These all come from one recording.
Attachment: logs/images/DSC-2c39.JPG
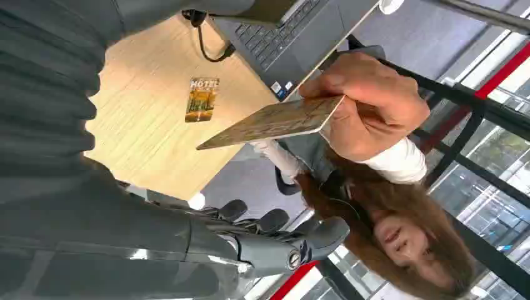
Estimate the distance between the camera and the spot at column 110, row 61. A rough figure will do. ~14 inches
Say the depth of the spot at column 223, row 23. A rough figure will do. ~16 inches
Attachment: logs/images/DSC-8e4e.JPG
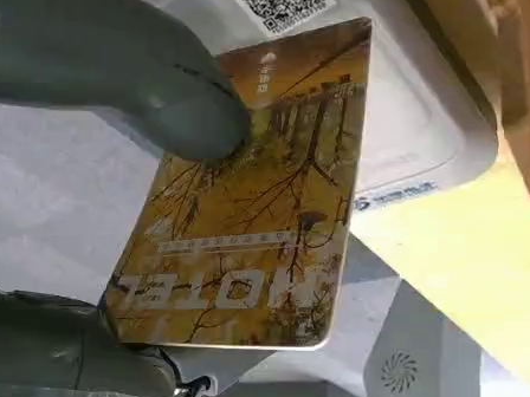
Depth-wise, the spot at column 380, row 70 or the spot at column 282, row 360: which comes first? the spot at column 380, row 70
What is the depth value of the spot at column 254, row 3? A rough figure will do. ~5 inches
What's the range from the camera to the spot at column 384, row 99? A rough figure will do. ~6 inches
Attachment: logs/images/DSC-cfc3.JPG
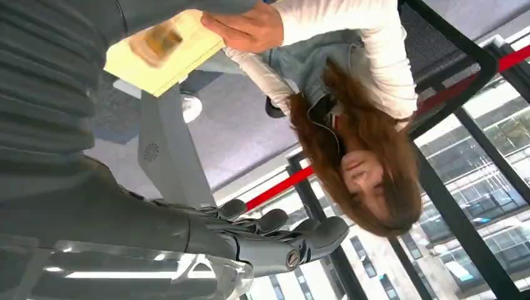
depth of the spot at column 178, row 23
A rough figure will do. ~20 inches
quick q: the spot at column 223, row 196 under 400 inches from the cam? yep
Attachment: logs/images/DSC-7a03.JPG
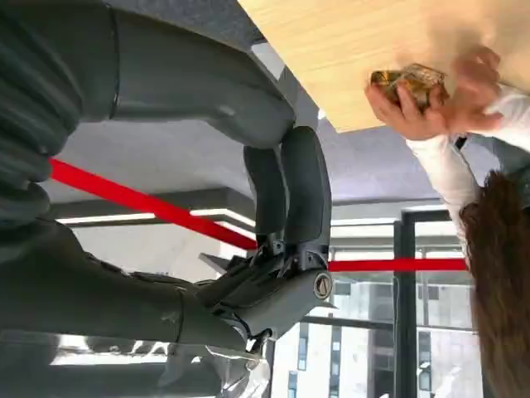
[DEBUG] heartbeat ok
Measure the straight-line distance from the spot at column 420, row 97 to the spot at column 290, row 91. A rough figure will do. ~42 inches
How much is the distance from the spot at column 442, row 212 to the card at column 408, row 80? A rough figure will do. ~145 inches
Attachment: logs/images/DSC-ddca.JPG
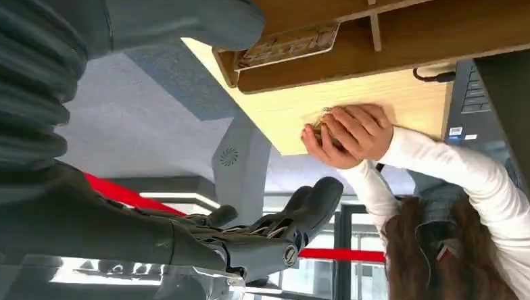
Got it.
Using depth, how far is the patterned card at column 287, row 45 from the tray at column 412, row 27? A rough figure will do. ~3 inches
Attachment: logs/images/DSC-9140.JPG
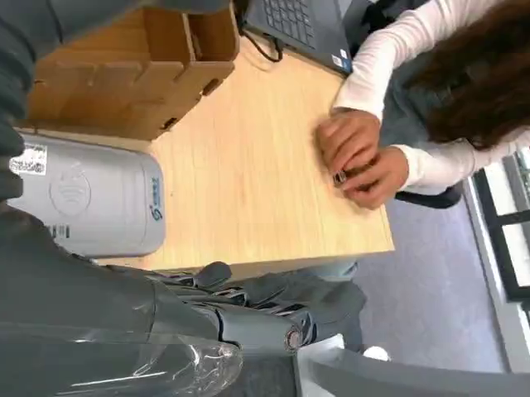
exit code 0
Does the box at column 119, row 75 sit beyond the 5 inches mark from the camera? yep
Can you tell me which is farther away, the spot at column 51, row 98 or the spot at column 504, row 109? the spot at column 504, row 109
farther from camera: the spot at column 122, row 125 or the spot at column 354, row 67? the spot at column 354, row 67
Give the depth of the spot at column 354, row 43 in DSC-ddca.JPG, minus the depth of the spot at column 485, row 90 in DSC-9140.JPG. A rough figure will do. -21 inches
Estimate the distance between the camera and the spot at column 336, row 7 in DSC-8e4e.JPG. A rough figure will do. ~5 inches
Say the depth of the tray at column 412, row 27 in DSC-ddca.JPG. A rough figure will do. ~7 inches
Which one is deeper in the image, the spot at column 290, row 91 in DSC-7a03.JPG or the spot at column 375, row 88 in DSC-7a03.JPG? the spot at column 290, row 91 in DSC-7a03.JPG
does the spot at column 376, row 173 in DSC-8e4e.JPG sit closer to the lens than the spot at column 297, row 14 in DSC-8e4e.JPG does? nope
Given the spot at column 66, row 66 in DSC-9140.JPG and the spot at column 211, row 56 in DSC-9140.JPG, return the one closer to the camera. the spot at column 66, row 66 in DSC-9140.JPG
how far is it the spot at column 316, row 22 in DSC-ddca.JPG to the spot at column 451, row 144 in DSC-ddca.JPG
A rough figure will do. ~18 inches
